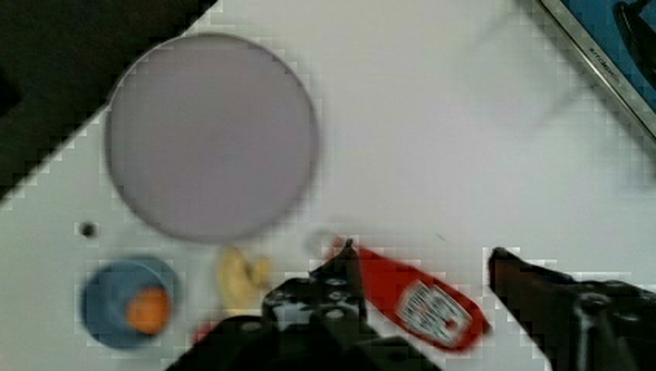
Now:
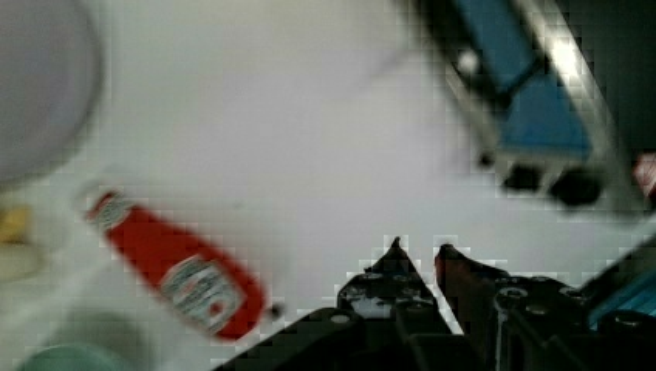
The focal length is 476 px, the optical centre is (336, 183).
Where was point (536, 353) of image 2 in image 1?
on the gripper
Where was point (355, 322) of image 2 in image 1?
on the gripper
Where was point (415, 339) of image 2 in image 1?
on the gripper
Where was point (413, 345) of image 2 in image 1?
on the gripper
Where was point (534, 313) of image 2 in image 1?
on the gripper
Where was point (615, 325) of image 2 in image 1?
on the gripper
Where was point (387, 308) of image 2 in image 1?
on the gripper
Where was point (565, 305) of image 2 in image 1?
on the gripper
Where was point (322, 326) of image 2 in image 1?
on the gripper
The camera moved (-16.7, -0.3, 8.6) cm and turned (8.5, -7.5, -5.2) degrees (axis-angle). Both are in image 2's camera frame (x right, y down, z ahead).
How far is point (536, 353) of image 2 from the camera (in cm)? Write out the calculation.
Same point in image 1: it moves with the camera, so can't triangulate
Depth: about 10.5 cm
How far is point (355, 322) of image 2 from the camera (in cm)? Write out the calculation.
Same point in image 1: it moves with the camera, so can't triangulate
Depth: about 10.7 cm
